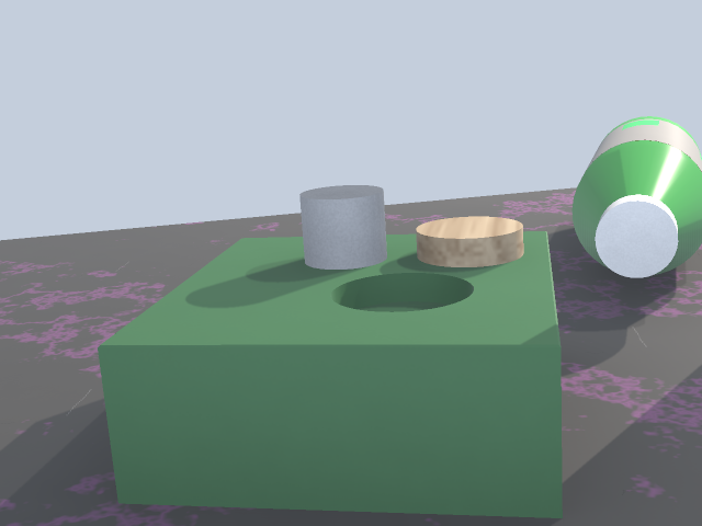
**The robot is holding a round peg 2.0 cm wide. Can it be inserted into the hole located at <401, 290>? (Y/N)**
Y

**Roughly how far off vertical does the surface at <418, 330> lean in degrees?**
about 90 deg

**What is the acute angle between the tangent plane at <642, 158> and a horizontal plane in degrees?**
about 24 deg

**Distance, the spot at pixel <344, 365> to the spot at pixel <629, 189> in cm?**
about 20.1 cm

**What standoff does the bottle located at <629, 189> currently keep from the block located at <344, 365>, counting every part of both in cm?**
about 4.6 cm

